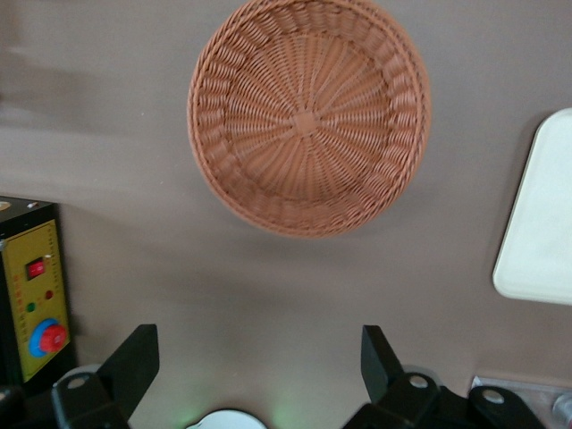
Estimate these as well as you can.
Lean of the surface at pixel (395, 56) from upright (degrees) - 30°
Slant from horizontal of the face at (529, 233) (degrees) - 0°
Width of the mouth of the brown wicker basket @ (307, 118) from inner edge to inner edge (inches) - 10.8 inches
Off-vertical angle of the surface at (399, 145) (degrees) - 32°
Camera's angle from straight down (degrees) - 18°
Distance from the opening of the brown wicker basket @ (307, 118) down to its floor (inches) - 1.8 inches
